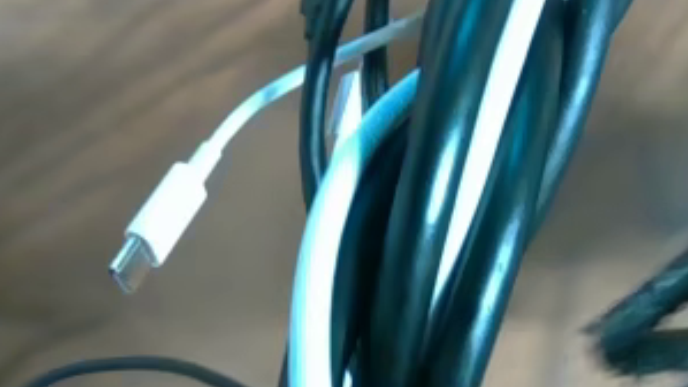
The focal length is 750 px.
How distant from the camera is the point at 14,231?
0.318 metres

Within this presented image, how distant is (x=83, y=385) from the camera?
0.981ft

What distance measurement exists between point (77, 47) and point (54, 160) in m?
0.062

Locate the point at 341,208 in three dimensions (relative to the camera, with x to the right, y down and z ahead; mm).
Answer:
(0, 2, 79)

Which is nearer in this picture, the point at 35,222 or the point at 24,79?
the point at 35,222

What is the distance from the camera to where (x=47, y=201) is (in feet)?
1.072

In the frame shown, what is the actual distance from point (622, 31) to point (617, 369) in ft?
0.960

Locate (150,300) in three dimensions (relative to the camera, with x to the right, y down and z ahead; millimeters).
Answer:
(-82, 45, 319)

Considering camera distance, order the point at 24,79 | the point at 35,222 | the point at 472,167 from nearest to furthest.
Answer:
the point at 472,167 → the point at 35,222 → the point at 24,79

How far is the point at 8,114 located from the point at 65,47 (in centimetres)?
4.4

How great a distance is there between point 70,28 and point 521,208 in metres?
0.337

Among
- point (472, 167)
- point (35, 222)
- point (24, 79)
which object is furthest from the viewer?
point (24, 79)

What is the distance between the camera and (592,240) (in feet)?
1.239

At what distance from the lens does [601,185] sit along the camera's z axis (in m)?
0.393

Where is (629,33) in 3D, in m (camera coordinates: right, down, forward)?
(0.171, -0.096, 0.443)

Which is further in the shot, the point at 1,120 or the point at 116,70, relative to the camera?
the point at 116,70

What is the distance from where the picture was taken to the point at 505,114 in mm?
76

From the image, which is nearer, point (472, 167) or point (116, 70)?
point (472, 167)

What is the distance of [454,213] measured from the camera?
74 mm

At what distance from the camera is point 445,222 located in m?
0.073

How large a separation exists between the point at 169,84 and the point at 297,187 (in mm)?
81

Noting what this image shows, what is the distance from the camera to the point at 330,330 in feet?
0.246
